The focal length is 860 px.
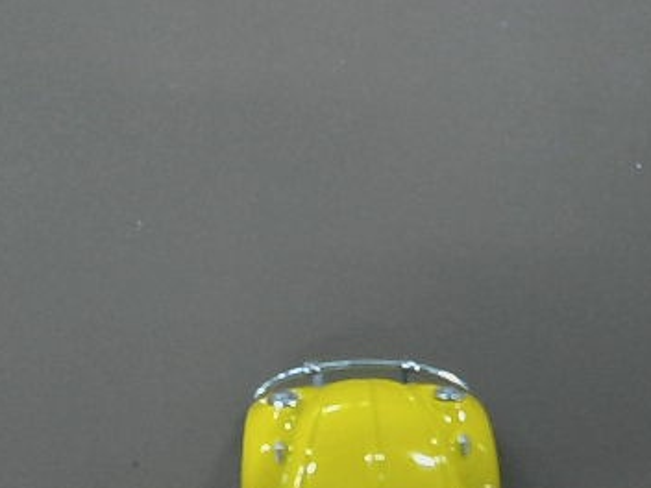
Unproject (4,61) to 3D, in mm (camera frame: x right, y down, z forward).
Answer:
(-75, -42, 202)

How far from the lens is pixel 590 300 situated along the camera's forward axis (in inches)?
7.61

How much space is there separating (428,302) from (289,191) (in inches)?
1.59

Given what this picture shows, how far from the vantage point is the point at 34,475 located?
17.6 cm

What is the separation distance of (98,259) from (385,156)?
0.226ft

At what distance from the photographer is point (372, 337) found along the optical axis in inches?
7.41

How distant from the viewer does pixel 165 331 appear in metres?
0.19

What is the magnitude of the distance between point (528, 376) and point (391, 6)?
0.10 meters

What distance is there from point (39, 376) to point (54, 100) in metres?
0.06

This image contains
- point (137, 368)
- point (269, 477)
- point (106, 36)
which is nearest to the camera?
point (269, 477)

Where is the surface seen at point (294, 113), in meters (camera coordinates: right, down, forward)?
(-0.007, -0.031, 0.203)

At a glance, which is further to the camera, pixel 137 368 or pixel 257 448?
pixel 137 368

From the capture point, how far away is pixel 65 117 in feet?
0.65

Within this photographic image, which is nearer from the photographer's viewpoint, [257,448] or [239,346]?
[257,448]

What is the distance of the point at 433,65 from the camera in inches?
8.20

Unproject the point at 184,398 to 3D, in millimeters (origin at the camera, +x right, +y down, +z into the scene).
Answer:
(-30, 33, 182)

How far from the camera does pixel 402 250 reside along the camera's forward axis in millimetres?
194

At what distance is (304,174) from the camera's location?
198 millimetres

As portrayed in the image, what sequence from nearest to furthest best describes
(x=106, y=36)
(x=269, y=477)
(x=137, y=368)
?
(x=269, y=477)
(x=137, y=368)
(x=106, y=36)

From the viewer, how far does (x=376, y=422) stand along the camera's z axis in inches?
5.89

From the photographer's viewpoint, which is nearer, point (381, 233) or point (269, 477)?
point (269, 477)

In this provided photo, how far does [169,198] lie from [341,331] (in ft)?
0.16

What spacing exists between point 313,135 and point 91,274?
5.9 cm
